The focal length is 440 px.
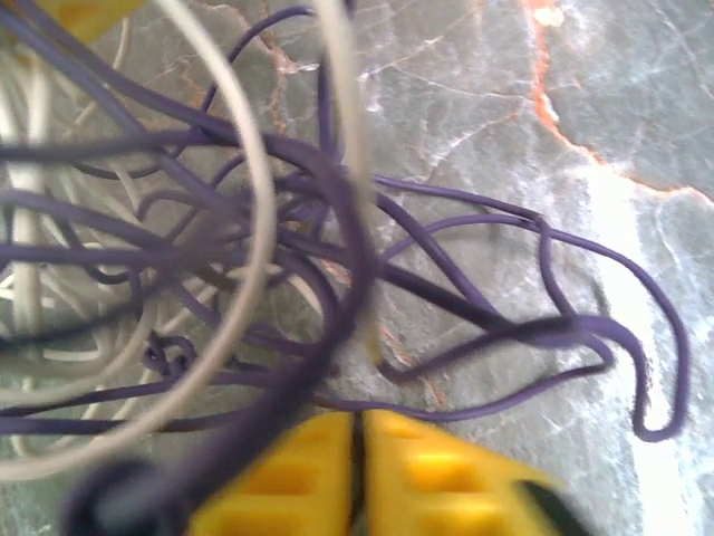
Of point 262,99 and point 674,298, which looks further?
point 262,99

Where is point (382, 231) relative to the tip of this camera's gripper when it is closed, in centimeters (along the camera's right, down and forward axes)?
(0.6, -4.3, 0.9)

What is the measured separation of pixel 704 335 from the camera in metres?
0.09

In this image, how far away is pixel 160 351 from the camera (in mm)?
104

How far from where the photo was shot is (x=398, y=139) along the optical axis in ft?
0.35

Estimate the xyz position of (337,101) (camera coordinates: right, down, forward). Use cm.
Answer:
(-0.3, -4.2, 10.8)

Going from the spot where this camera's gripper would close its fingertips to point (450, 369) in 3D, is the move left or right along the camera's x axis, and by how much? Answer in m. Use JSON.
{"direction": "right", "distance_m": 0.020}

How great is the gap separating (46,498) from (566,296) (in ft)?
0.42

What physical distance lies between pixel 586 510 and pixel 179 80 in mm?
140

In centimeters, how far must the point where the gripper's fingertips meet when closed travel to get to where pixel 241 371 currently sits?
3.0

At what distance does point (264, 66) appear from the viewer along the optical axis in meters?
0.12

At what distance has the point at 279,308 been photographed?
4.05 inches

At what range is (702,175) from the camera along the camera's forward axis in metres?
0.09

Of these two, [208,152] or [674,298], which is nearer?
[674,298]

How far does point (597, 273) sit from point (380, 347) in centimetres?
4.9

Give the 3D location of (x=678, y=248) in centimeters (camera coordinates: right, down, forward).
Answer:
(6.9, -0.4, 9.1)

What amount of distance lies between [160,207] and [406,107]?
0.220ft

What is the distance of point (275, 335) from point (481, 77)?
7.9 centimetres

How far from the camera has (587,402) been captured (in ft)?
0.29

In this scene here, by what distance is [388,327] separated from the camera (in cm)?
9.8

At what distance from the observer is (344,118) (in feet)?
0.35

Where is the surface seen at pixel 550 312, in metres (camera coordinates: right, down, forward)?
(0.042, 0.009, 0.093)

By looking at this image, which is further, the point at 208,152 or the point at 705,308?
the point at 208,152

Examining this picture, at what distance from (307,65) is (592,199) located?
0.252ft
